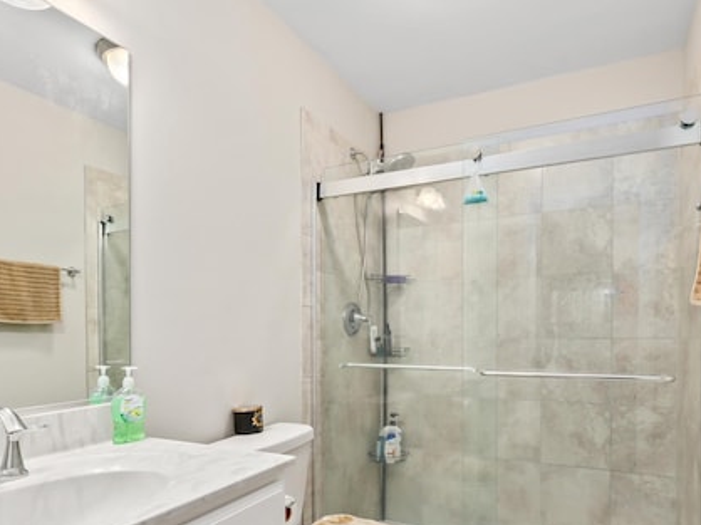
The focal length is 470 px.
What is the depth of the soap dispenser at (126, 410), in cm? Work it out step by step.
Opposite edges: (128, 365), (128, 443)
True size ≈ 20.9 cm
Size in pixels = 443 − 365 = 78 px
Distance = focal length × true size / size in pixels = 470 × 20.9 / 78 = 125.9 cm
